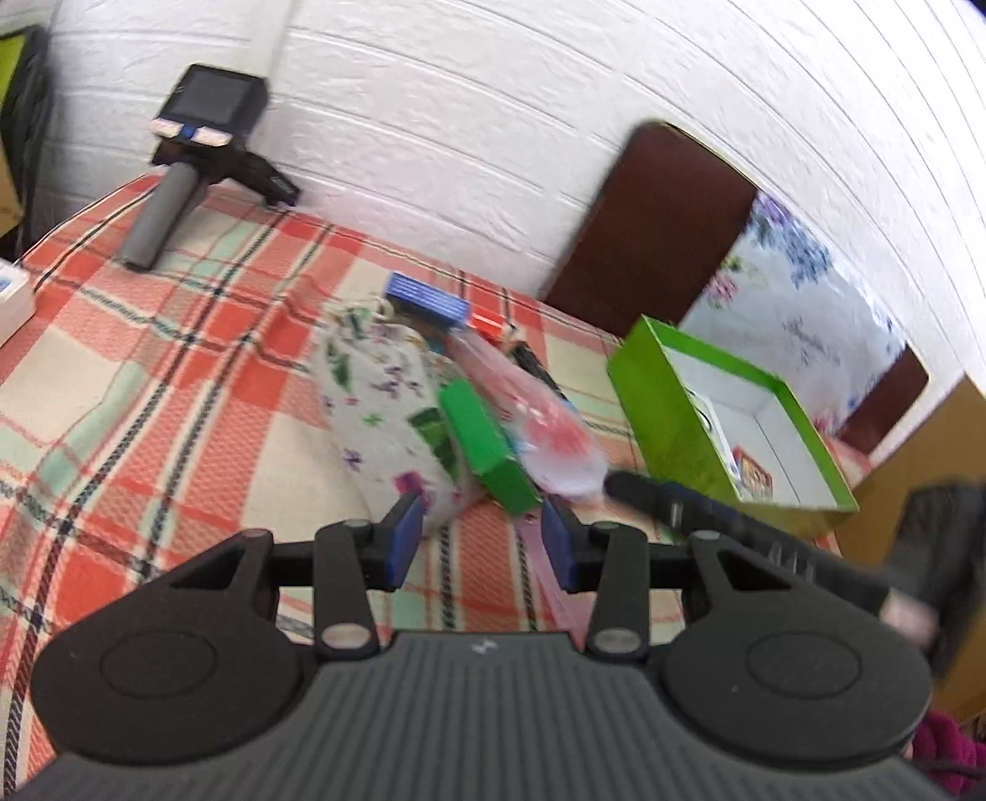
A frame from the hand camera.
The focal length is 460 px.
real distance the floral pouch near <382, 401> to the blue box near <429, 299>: 96 mm
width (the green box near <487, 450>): 21 mm
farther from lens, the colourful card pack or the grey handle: The colourful card pack
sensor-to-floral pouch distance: 211 mm
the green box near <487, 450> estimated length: 75 mm
